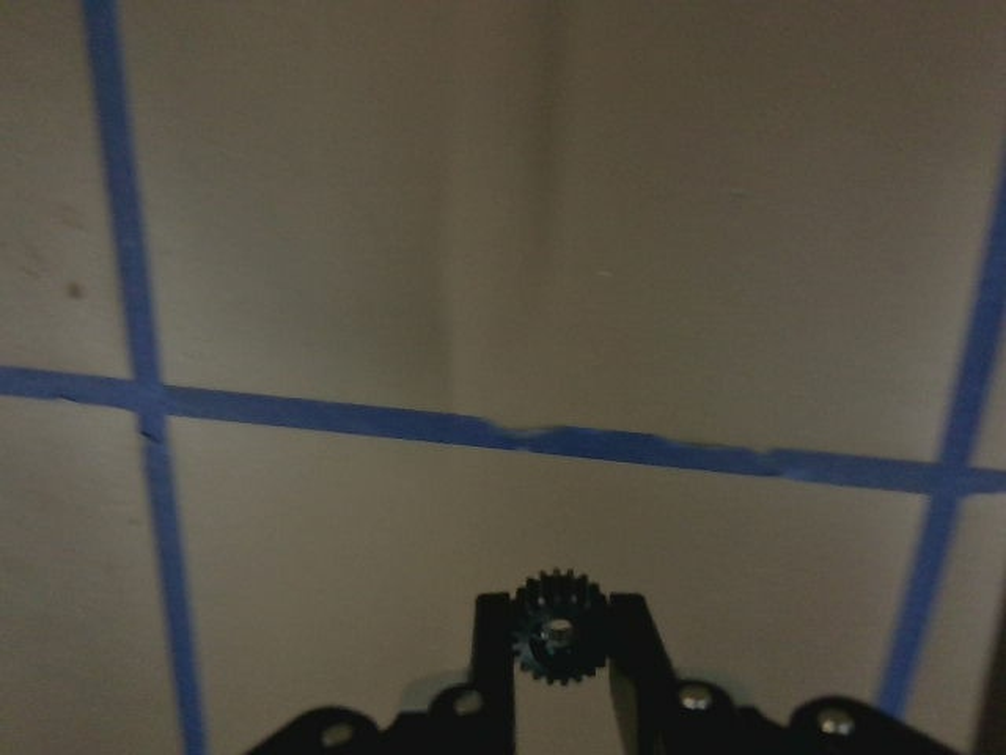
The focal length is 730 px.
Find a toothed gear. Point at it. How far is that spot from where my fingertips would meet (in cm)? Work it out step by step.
Where the fingertips would meet: pixel (560, 640), depth: about 16.0 cm
Toothed gear: pixel (560, 609), depth: about 15.6 cm
Ahead = object depth - fingertip depth = 15.6 - 16.0 = -0.4 cm
Right of the fingertips: about 0.0 cm
Down from the fingertips: about -0.8 cm
Straight-line distance = sqrt(ahead^2 + right^2 + down^2) = sqrt((-0.4)^2 + 0.0^2 + (-0.8)^2) = 0.9 cm
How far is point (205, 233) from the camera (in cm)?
21.0
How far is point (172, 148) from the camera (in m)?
0.203
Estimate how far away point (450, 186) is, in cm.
19.9
